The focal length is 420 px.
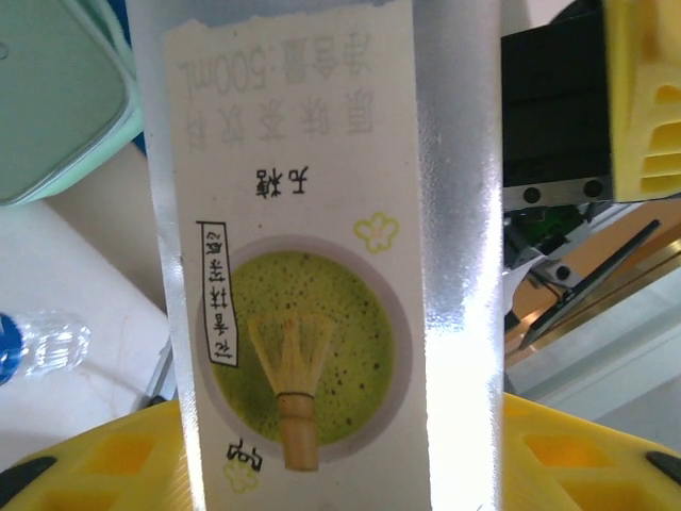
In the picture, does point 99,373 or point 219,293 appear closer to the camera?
point 219,293

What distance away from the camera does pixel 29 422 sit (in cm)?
37.5

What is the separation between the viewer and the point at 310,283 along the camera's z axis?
0.053 meters

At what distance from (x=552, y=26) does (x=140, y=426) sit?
0.535 ft

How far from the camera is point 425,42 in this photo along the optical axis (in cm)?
4.9

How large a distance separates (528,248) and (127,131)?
1.465 feet

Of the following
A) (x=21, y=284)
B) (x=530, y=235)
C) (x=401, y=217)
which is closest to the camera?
(x=401, y=217)

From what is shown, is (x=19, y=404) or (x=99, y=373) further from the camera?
(x=99, y=373)

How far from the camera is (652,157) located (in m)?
0.091

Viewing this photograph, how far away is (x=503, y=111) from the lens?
15.2 centimetres

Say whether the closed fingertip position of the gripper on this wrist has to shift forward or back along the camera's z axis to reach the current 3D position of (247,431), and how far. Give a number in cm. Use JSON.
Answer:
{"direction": "back", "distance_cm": 3.8}

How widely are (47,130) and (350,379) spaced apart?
1.722 ft

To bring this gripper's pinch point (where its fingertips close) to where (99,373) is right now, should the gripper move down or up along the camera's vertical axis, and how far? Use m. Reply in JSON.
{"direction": "down", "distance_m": 0.100}

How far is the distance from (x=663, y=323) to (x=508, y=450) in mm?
3067

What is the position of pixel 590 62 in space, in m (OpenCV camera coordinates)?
(0.082, -0.063, 0.136)

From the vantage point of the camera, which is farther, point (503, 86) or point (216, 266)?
point (503, 86)

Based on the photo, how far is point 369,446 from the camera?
0.053 meters

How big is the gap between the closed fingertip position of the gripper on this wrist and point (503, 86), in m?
0.124

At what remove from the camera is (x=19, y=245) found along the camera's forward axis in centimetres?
47.9

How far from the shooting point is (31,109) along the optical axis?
0.437 metres

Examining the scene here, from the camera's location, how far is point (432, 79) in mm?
50

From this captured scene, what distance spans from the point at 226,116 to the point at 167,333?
642 millimetres

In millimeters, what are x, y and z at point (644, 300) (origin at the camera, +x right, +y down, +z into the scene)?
(1792, 271, 2448)

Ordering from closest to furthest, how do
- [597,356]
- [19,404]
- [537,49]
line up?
[537,49] < [19,404] < [597,356]

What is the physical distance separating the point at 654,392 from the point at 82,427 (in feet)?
9.416

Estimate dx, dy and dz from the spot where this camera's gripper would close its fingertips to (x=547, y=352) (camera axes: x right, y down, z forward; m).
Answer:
(1.242, 0.556, 2.413)

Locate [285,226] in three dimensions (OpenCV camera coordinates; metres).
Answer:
(-0.007, -0.004, 0.053)
